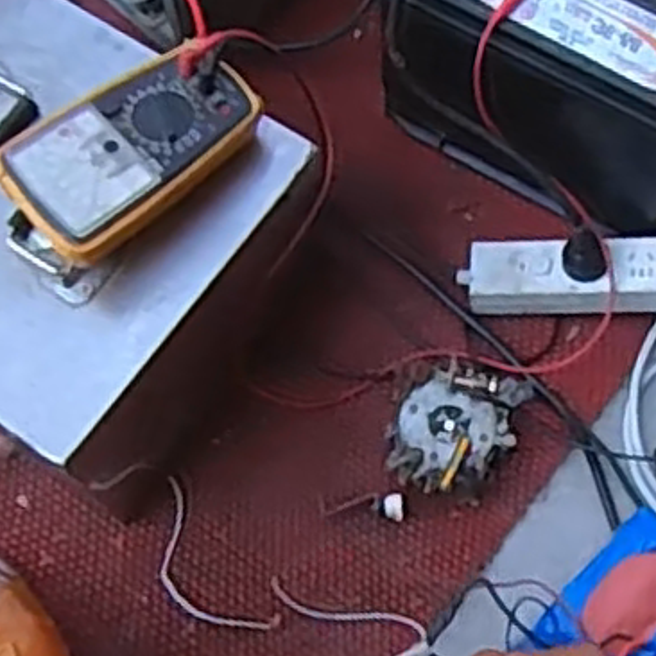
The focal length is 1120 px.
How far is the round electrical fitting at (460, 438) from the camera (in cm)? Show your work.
Opposite edges: (475, 367), (432, 495)
Actual size ≈ 10.0 cm
Size in the image = √((475 - 432)² + (495 - 367)²) = 135 px
Depth = focal length · actual size / size in the image = 1120 · 10.0 / 135 = 83.0 cm
